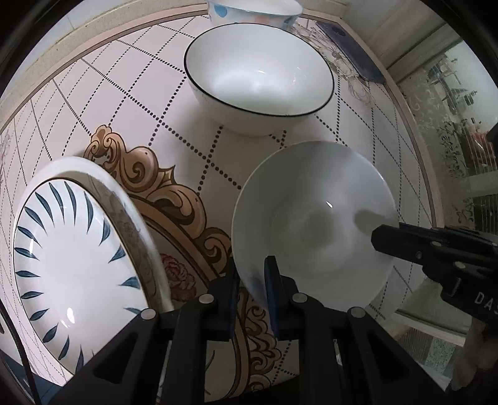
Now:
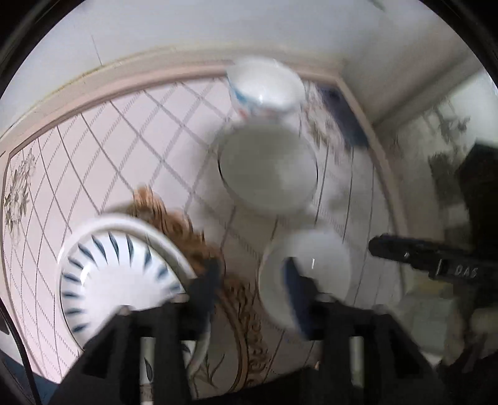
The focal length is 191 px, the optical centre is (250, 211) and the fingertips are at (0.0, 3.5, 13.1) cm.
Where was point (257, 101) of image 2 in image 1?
[240, 11]
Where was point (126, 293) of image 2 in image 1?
[75, 262]
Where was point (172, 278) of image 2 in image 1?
[113, 230]
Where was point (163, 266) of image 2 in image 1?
[102, 216]
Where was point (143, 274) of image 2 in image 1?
[87, 232]
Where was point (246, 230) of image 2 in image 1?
[234, 160]
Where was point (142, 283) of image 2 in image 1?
[89, 246]
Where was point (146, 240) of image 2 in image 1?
[89, 184]
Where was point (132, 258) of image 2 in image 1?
[75, 212]
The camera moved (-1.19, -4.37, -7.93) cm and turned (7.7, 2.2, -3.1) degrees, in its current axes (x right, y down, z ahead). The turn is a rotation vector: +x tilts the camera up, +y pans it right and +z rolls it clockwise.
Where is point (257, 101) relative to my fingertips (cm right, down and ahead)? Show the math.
In image 1: (240, 11)
Lens distortion: too large to triangulate
Estimated depth ≈ 21.7 cm
Right of the camera ≈ 0.9 cm
Down from the camera ≈ -14.1 cm
From the fingertips = (right, down, depth) - fingertips = (0.9, -14.1, 21.7) - (0.0, 3.5, 13.1) = (0.9, -17.6, 8.6) cm
Would closing now pinch that exact spot? no
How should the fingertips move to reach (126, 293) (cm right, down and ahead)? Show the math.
In image 1: (75, 262)
Lens distortion: too large to triangulate
Estimated depth ≈ 17.5 cm
Right of the camera ≈ -14.6 cm
Down from the camera ≈ 9.6 cm
From the fingertips = (right, down, depth) - fingertips = (-14.6, 9.6, 17.5) - (0.0, 3.5, 13.1) = (-14.6, 6.1, 4.4) cm
Would closing now pinch that exact spot? no
